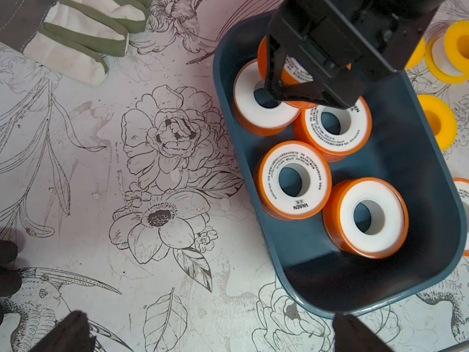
**Question:** To drop the orange spool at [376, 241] out of the shot soonest, which way should the camera pan, left or right?
A) left
B) right
**Answer:** A

**Question:** Once the photo is flipped top to bottom, which side of the frame holds the orange spool, right or left?
A) left
B) right
**Answer:** B

